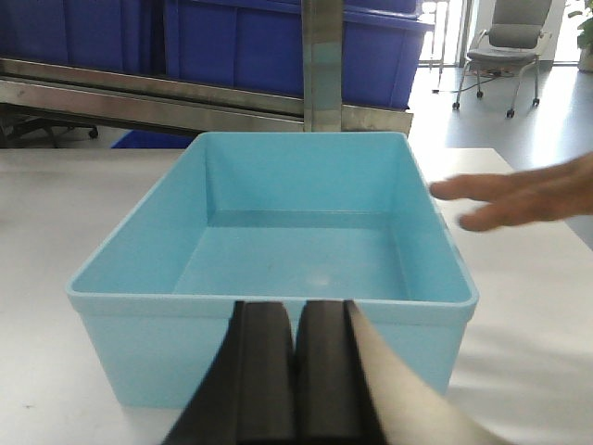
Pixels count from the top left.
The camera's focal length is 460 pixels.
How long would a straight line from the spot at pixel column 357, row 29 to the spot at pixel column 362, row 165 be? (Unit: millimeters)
352 millimeters.

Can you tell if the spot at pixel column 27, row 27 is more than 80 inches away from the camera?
Nope.

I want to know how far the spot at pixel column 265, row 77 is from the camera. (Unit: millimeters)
821 millimeters.

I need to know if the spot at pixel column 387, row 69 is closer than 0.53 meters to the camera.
Nope.

